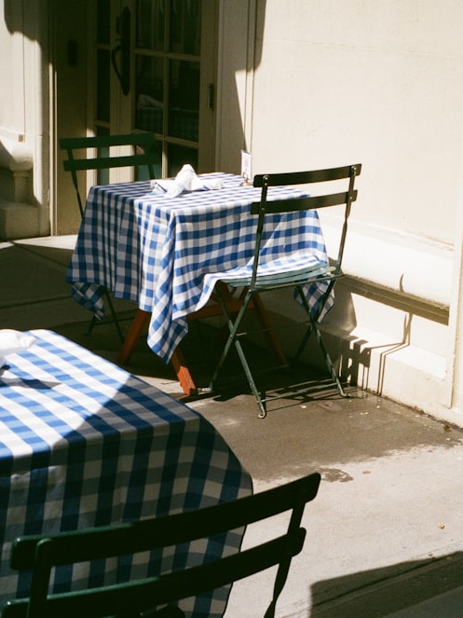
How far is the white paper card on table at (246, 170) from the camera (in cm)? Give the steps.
Opposite edges: (245, 150), (246, 186)
Real span ≈ 19.4 cm
Apparent span = sqrt((246 - 245)^2 + (186 - 150)^2) = 36 px
Focal length ≈ 1090 px
Depth = focal length * real span / apparent span = 1090 * 19.4 / 36 = 587.4 cm
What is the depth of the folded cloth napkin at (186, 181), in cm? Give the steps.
Opposite edges: (153, 191), (220, 179)
Real span ≈ 34.4 cm
Apparent span = sqrt((220 - 153)^2 + (191 - 179)^2) = 68 px
Depth = focal length * real span / apparent span = 1090 * 34.4 / 68 = 551.4 cm
